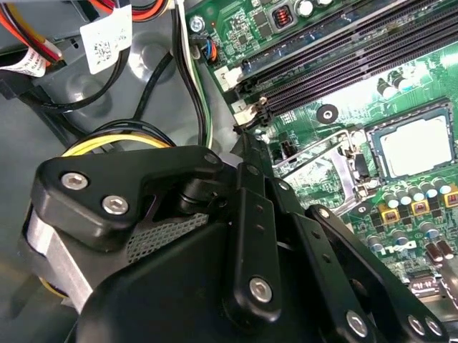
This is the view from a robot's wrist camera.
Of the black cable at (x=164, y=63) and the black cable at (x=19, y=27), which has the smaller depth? The black cable at (x=19, y=27).
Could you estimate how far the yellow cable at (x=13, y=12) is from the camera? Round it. 0.09 m.
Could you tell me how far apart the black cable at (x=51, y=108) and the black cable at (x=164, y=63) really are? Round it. 0.07 m.
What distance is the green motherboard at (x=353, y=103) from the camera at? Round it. 0.16 m.
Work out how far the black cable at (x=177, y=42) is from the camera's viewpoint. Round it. 0.14 m.
